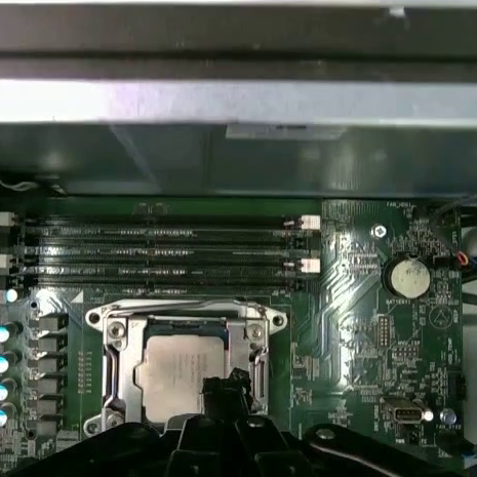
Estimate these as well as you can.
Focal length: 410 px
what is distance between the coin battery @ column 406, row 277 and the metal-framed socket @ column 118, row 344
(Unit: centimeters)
Roughly 15.1 cm.
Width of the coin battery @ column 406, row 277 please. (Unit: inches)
Approximately 0.9 in.
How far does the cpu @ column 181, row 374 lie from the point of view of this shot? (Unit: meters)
It's about 0.202 m away.
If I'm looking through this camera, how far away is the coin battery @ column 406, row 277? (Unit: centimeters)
About 20.6 cm.
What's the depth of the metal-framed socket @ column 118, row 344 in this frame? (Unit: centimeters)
I'd estimate 20.7 cm.
